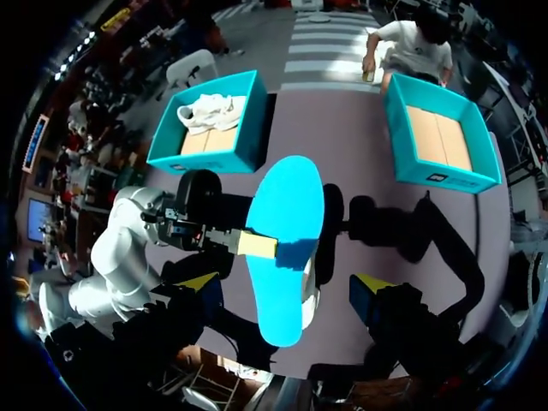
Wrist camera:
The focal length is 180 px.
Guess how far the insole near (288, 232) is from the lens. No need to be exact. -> 20 centimeters.
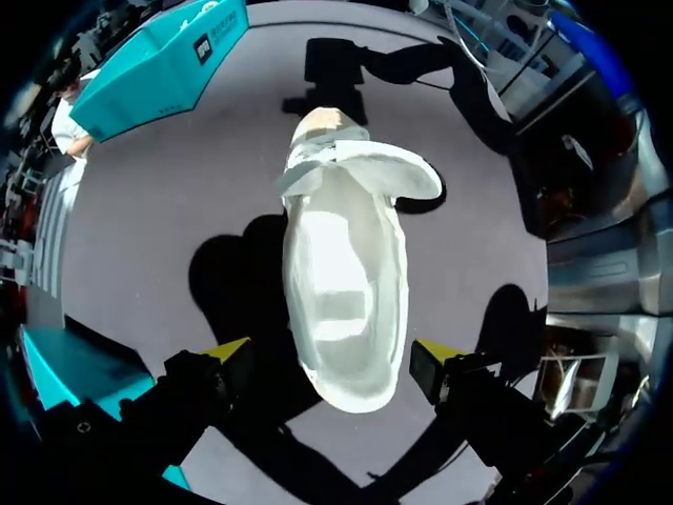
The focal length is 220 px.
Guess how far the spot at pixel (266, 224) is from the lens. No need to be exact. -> 24 centimeters.
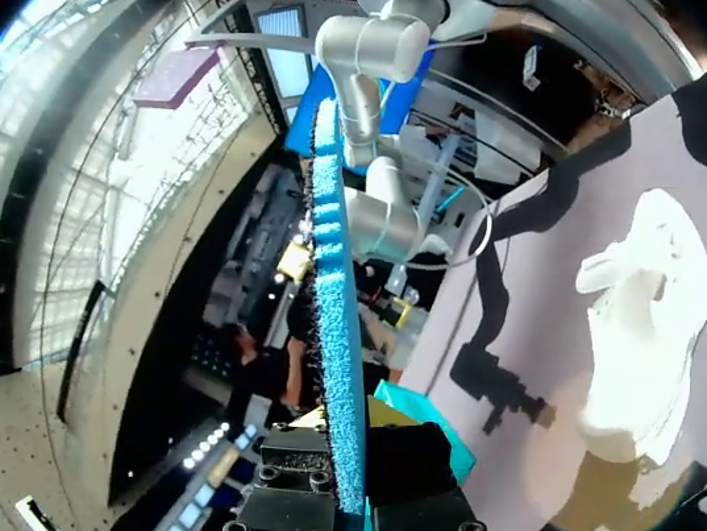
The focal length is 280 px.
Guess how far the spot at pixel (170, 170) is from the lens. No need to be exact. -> 445 centimeters.
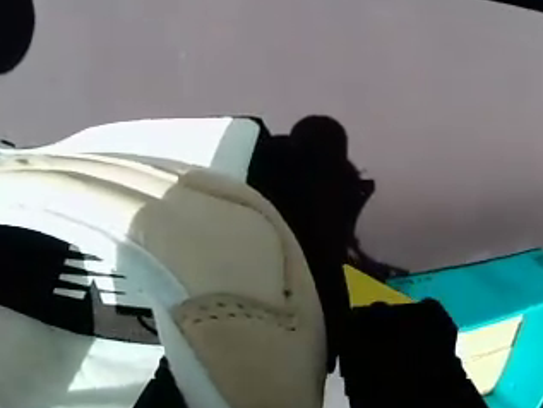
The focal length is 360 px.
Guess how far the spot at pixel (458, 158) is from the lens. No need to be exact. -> 42 centimeters.
